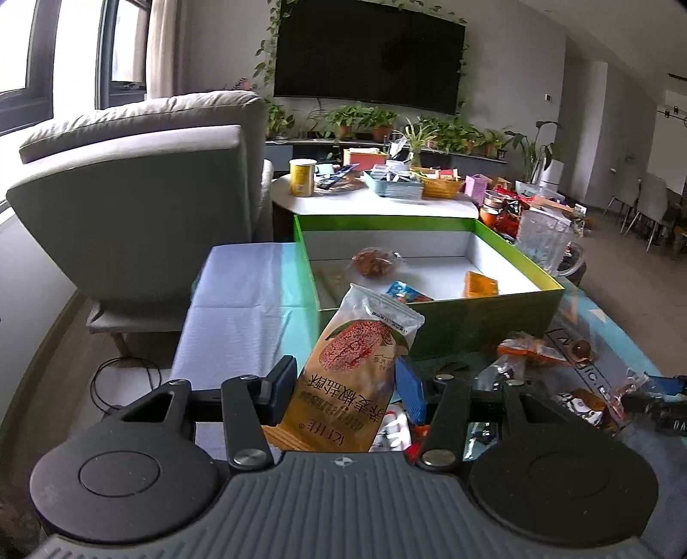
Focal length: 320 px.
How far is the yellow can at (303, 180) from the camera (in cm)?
105.3
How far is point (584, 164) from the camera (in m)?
3.132
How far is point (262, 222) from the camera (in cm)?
84.7
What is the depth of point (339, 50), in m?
2.042
